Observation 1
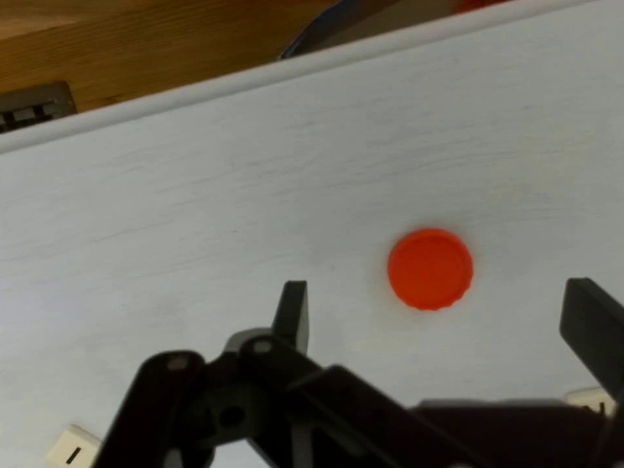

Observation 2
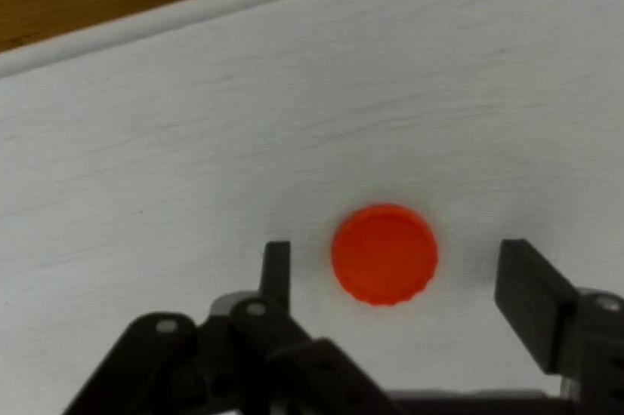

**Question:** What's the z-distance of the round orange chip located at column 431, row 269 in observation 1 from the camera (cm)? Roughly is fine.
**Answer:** about 18 cm

